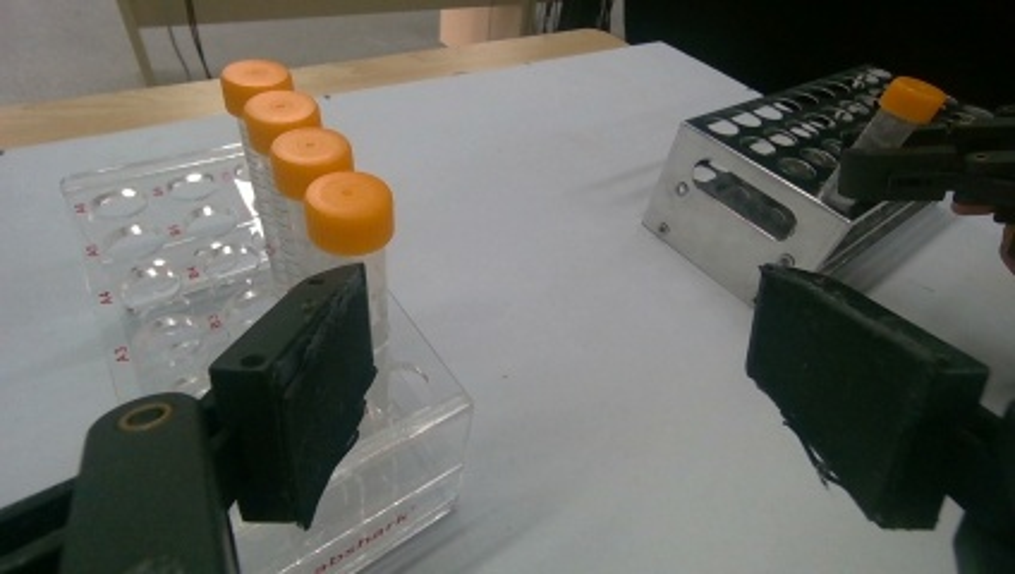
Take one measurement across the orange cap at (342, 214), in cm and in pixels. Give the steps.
Physical span ≈ 2.0 cm
Opposite edges: (307, 214), (393, 214)
Span in the image = 393 − 307 = 86 px
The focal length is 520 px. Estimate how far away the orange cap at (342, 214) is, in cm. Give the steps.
Depth = focal length × physical span ÷ span in the image = 520 × 2.0 ÷ 86 = 12.1 cm
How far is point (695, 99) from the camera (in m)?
0.494
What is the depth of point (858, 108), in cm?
33.3
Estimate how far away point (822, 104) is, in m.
0.332
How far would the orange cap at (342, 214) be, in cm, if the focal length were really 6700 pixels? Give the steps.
Depth = focal length × physical span ÷ span in the image = 6700 × 2.0 ÷ 86 = 155.8 cm
